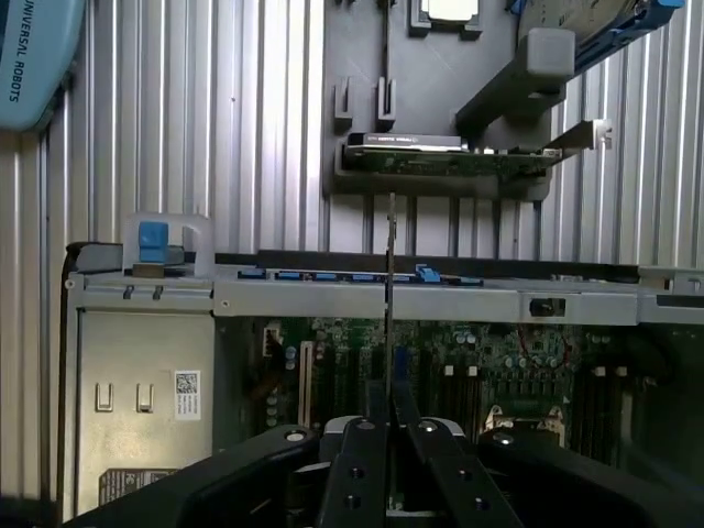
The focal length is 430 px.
Query: Which is closer to where the photo was taken from, the point at [479, 163] or the point at [525, 389]?
Result: point at [479, 163]
Query: Guess how far the point at [646, 370] is from the lens. I need it in inches. Number only.
Result: 14.5
Query: From where this photo was taken, how far away is the point at [524, 430], in inches? Number only.
Result: 15.3
Query: From where this photo was taken, how far away is the point at [48, 497], in inches? Number only.
Result: 14.6
Query: How far into the scene is the point at [354, 408], counting from the camera, in inches? Number only.
Result: 14.7
Query: At what distance from the camera does the point at [611, 408] appear, in inches? Number only.
Result: 15.5
Query: distance the point at [525, 389] and the point at [646, 370]
I need it in inches. Number only.
Result: 4.0
Query: How far is the point at [48, 497] located from the point at [611, 408], in inches? Number only.
Result: 19.9
